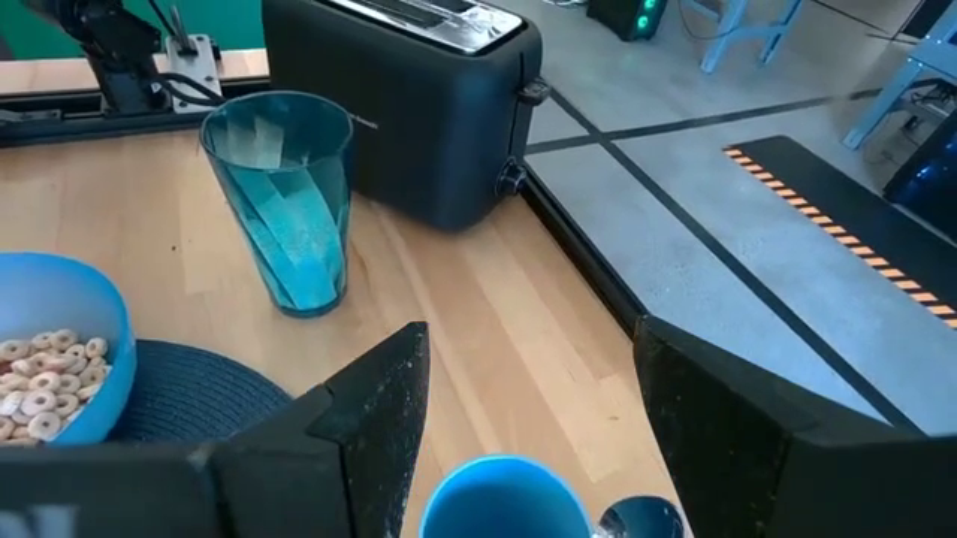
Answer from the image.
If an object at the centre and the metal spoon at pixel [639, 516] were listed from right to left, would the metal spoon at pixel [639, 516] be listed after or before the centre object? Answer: before
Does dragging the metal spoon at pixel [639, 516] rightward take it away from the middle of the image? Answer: yes
